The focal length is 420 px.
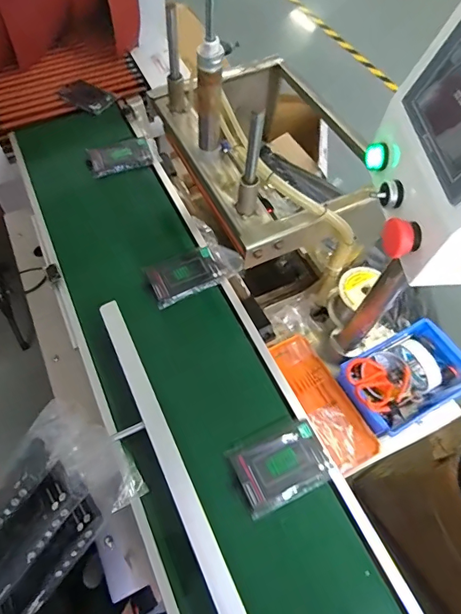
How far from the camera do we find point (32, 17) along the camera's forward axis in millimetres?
923

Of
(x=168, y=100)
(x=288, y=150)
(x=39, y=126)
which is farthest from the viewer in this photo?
(x=288, y=150)

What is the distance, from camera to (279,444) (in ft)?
2.142

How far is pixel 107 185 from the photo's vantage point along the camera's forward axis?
0.879 metres

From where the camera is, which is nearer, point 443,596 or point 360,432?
point 360,432

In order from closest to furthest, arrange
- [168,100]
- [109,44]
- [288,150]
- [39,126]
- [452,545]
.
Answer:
[168,100], [39,126], [109,44], [452,545], [288,150]

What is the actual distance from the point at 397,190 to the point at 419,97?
3.45 inches

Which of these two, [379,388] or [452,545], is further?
[452,545]

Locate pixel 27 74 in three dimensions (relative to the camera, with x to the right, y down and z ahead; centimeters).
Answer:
(-53.8, -61.6, 102.4)

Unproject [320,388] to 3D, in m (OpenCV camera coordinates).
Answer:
(0.158, 0.142, 0.790)

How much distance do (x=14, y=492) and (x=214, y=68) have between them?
54.1 cm

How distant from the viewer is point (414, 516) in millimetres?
1289

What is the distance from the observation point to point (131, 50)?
109.5cm

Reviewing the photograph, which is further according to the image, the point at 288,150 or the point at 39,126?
the point at 288,150

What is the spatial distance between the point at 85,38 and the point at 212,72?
0.746 metres

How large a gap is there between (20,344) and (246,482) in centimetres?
113.9

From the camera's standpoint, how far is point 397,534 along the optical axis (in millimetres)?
1323

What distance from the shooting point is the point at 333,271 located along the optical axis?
2.555 ft

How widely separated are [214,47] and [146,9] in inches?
27.34

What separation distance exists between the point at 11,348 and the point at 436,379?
1359mm

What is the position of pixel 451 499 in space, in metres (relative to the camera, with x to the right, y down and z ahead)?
(0.577, 0.503, 1.230)

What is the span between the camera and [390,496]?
133.4 centimetres

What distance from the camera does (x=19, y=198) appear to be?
42.60 inches
